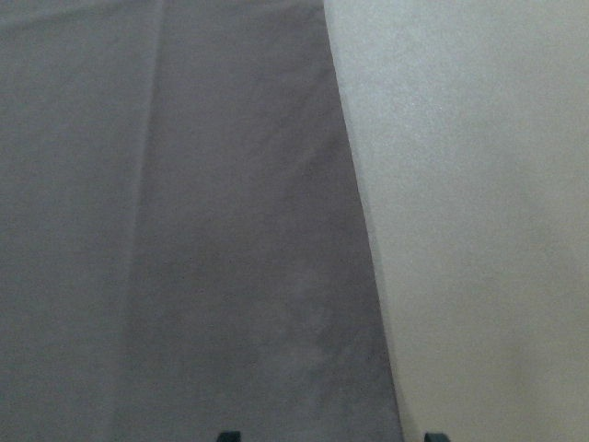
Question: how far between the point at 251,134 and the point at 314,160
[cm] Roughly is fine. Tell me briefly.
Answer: approx 4cm

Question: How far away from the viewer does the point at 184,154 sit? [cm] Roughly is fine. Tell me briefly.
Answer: About 25cm.

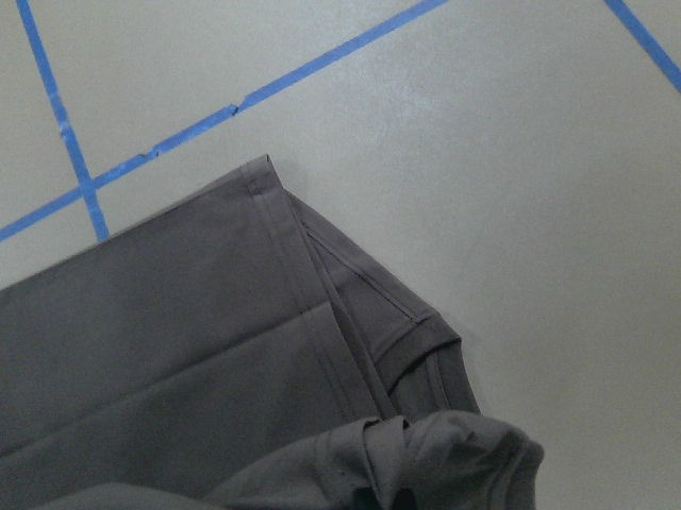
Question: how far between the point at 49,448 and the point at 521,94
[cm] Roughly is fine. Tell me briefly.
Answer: approx 39cm

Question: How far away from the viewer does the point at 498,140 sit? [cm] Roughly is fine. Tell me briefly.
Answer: About 33cm.

